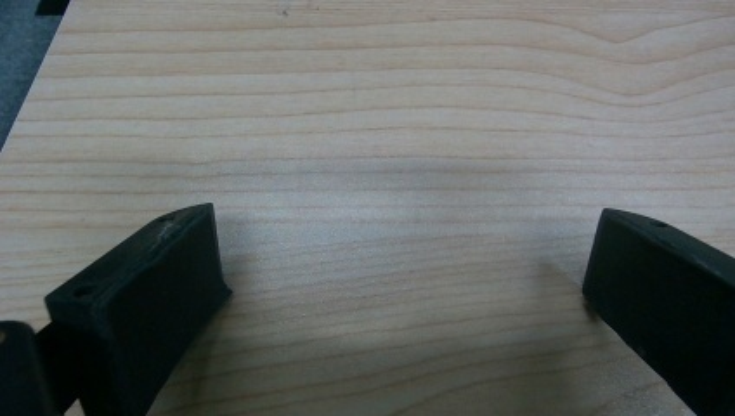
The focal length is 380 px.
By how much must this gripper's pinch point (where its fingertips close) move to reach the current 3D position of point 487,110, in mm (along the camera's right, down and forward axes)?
(29, -39, 8)

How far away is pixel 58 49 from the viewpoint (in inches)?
5.19

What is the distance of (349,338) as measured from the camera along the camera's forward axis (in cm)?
9.2

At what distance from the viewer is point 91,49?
132 millimetres

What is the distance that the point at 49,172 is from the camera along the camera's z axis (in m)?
0.112

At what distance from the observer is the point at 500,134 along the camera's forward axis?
0.117m

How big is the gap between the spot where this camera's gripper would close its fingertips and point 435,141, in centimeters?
3.1

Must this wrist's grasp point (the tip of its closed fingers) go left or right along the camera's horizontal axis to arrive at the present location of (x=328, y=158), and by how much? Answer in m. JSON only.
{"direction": "left", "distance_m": 0.021}

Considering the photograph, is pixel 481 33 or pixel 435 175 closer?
pixel 435 175

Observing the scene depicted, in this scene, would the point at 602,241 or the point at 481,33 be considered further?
the point at 481,33

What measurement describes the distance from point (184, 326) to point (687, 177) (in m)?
0.139

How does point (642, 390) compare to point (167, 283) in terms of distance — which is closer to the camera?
point (167, 283)

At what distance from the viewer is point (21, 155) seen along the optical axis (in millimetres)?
114

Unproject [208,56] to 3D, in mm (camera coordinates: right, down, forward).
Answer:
(-56, -53, 131)

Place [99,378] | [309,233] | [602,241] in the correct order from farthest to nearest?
[309,233] → [602,241] → [99,378]

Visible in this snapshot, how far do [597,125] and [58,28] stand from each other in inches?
7.53

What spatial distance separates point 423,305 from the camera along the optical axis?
0.096m

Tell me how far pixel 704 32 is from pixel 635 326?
13.0cm

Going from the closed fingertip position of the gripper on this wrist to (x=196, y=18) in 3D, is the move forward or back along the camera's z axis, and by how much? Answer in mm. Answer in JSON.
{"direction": "forward", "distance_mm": 25}

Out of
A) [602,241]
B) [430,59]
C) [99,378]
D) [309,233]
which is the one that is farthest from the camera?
[430,59]

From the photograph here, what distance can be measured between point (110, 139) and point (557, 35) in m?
0.156

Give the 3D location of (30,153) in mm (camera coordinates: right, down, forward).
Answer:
(-103, -17, 114)

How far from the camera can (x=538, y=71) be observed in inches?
5.05

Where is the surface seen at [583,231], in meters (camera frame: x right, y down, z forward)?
(0.060, 0.006, 0.104)

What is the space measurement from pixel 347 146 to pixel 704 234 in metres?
0.103

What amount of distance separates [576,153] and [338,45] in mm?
86

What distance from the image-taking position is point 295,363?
90 millimetres
